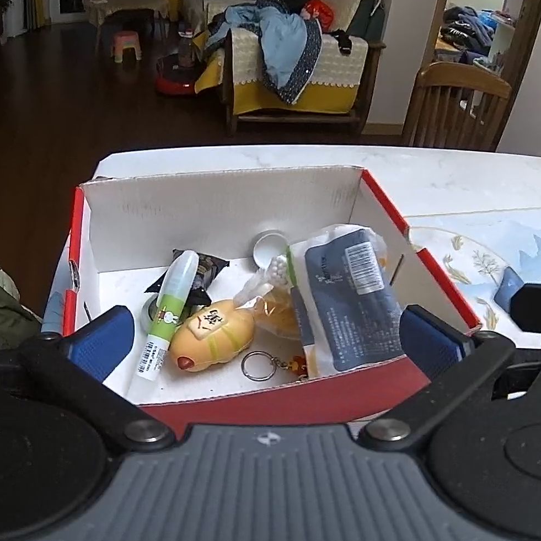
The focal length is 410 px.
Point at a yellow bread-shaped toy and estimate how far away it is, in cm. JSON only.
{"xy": [212, 334], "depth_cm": 30.8}
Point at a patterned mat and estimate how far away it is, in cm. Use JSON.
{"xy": [482, 251], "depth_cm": 50.2}
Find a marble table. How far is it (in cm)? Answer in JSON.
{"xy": [465, 174], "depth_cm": 66.2}
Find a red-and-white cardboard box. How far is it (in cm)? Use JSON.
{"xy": [217, 196], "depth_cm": 38.5}
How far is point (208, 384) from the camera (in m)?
0.318
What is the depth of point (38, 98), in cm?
233.0
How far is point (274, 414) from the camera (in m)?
0.237
